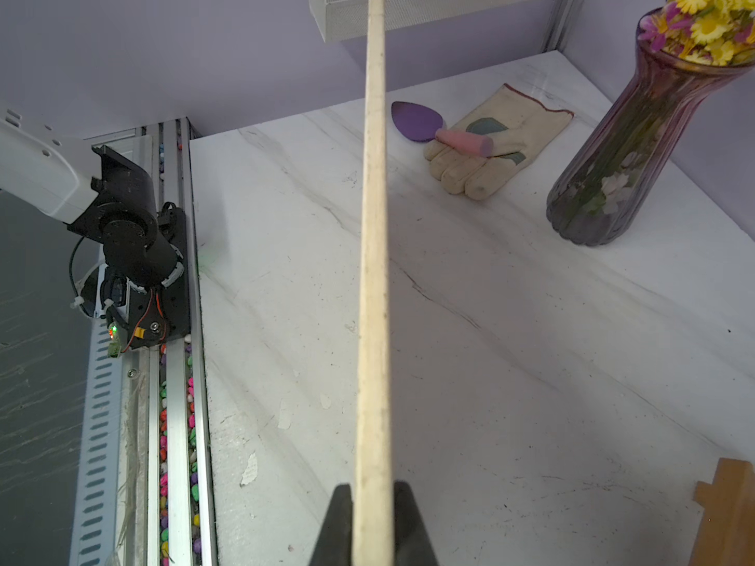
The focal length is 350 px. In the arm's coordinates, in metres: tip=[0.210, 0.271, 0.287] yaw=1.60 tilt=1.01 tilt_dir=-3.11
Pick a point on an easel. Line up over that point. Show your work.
Easel: pixel (739, 517)
Going straight down, the gripper lands at: (369, 503)
Gap right in the image ≈ 0.287 m
Gap up in the image ≈ 0.003 m
Image right, in the arm's axes = (cos(yaw), sin(yaw)) = (cos(1.60), sin(1.60)) = (-0.029, 1.000)
Image up, in the arm's axes = (-sin(yaw), cos(yaw)) = (-1.000, -0.029)
Move = gap right × image right + gap up × image up = 0.287 × (-0.029, 1.000) + 0.003 × (-1.000, -0.029) = (-0.011, 0.287) m
Target = tip + move = (0.210, 0.271) + (-0.011, 0.287) = (0.199, 0.558) m
Length of the move = √((-0.011)² + 0.287²) = 0.287 m
Lined up already (within 0.02 m)? 0.287 ≥ 0.02, so no
